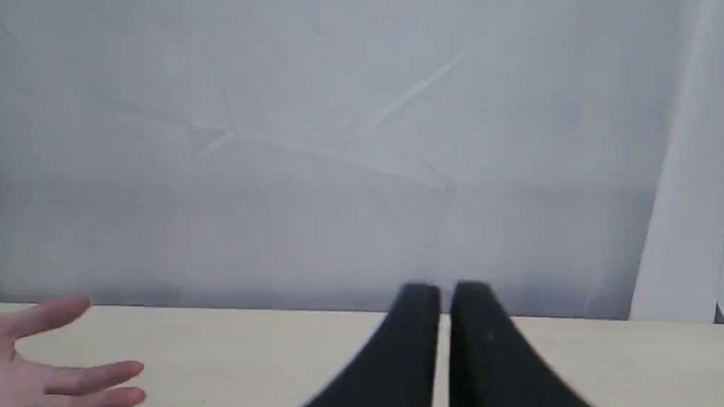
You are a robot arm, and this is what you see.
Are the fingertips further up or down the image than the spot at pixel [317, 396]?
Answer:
Up
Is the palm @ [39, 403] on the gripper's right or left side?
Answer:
Left
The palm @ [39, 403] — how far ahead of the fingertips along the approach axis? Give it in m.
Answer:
Approx. 0.235 m
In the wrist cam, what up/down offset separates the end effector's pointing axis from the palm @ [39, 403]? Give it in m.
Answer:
Down: 0.216 m
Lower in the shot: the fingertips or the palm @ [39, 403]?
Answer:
The palm @ [39, 403]
